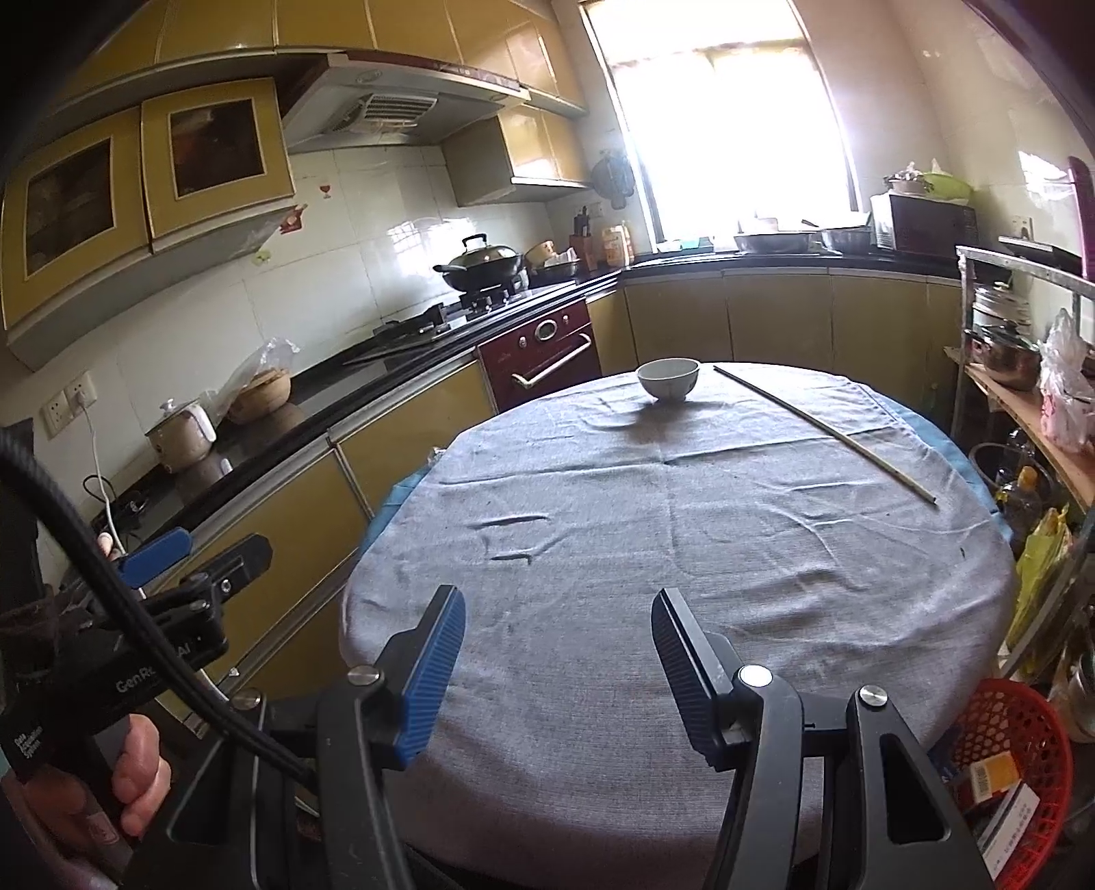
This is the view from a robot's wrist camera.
1. Measured side to side, is the white bowl larger than 5 cm?
Yes.
2. Please compare the long thin stick and the white bowl and say which is nearer to the camera. Answer in a sentence.
That's the long thin stick.
